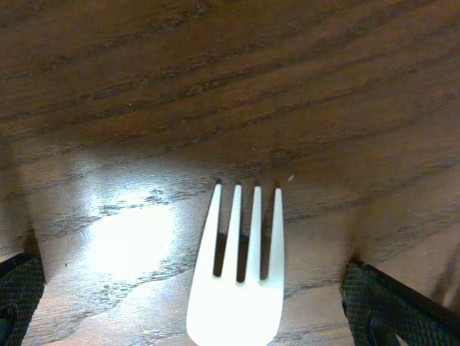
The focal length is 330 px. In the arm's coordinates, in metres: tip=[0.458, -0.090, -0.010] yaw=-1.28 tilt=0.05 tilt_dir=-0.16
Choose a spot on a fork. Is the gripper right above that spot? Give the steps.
Fork: pixel (233, 317)
Going straight down, the gripper lands at: (188, 281)
Gap right in the picture ≈ 0.014 m
Gap up in the picture ≈ -0.015 m
Picture right, in the arm's axes = (cos(yaw), sin(yaw)) = (cos(-1.28), sin(-1.28)) = (0.287, -0.958)
Picture up, in the arm's axes = (-sin(yaw), cos(yaw)) = (0.958, 0.287)
Move = gap right · picture right + gap up · picture up = 0.014 · (0.287, -0.958) + (-0.015) · (0.958, 0.287) = (-0.010, -0.018) m
New position = tip + move = (0.458, -0.090) + (-0.010, -0.018) = (0.448, -0.108) m
Distance to move = √((-0.010)² + (-0.018)²) = 0.021 m
Lined up (within 0.02 m)? 0.021 ≥ 0.02, so no
